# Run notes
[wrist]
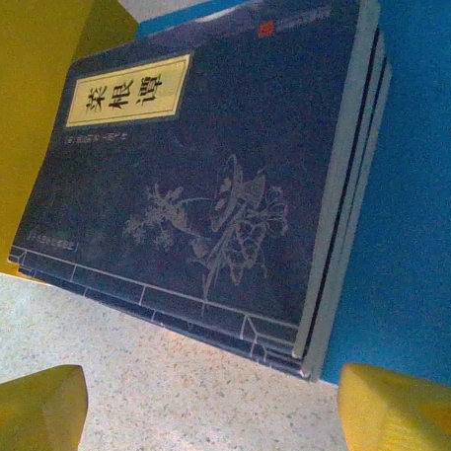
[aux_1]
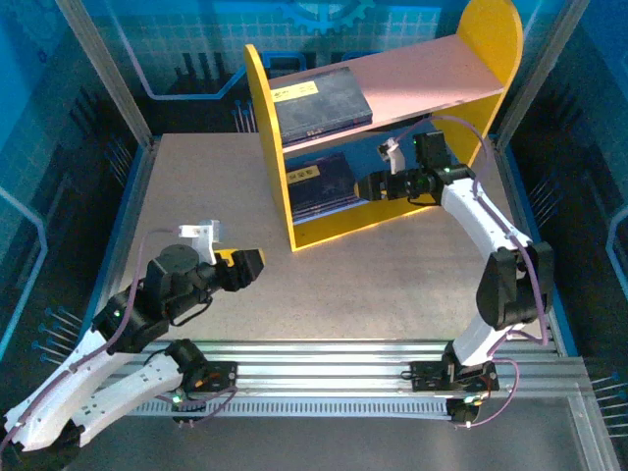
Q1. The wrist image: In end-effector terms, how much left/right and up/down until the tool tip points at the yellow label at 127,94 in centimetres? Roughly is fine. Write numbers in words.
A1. four centimetres to the left / five centimetres up

